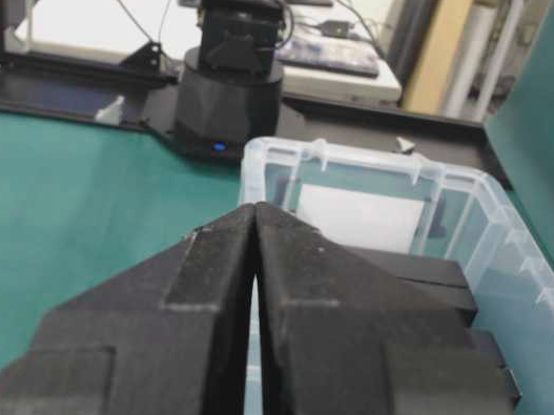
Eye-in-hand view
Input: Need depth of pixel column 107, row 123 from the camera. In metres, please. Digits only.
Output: 0.808
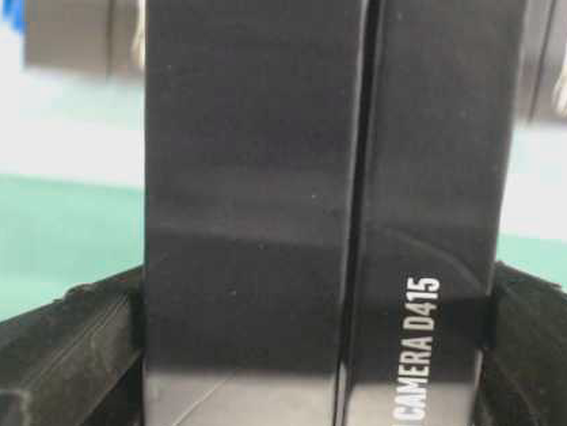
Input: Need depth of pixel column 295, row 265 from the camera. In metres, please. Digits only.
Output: 0.119
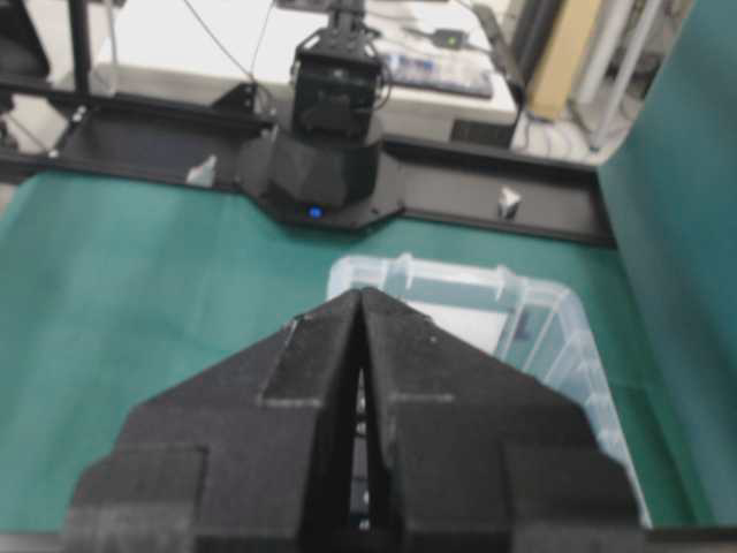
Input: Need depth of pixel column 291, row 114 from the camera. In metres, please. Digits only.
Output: 0.797
